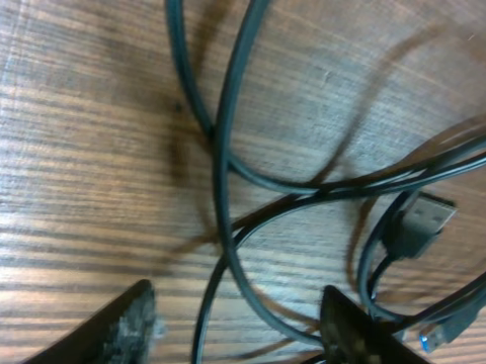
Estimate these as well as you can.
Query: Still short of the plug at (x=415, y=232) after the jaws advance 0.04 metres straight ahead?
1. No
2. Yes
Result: 2. Yes
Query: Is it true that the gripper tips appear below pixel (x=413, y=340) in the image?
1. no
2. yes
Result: 1. no
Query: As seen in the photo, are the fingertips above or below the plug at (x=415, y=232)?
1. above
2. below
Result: 2. below
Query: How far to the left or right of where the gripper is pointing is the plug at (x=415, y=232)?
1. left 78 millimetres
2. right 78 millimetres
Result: 2. right 78 millimetres
